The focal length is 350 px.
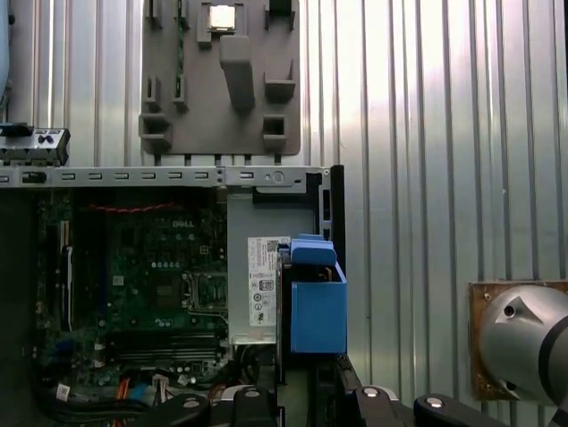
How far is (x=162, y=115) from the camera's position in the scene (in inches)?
16.68

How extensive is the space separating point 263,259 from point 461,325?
0.326 m

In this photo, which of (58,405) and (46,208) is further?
(46,208)

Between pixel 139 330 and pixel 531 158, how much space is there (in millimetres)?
574

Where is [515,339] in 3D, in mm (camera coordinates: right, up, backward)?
(277, -151, -416)

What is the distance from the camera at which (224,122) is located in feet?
1.529

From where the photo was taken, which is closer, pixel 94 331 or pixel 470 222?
pixel 94 331

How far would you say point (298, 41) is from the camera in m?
0.478

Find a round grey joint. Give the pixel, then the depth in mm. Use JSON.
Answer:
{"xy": [527, 343], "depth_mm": 403}

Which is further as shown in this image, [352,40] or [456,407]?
[352,40]

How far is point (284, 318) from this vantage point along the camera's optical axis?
0.134 metres

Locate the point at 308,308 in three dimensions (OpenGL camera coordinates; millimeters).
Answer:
(9, -34, -127)

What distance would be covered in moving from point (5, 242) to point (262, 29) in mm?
401

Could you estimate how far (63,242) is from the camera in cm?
42.8

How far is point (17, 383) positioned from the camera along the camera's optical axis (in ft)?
1.316

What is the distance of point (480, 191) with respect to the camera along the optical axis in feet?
1.587

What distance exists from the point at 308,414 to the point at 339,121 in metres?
0.407

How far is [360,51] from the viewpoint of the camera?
1.597ft
